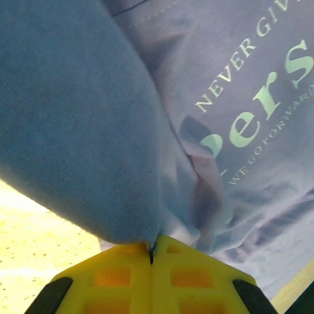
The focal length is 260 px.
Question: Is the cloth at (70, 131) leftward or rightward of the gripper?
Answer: left

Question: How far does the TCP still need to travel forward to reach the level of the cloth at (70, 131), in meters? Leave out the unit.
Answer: 0.02

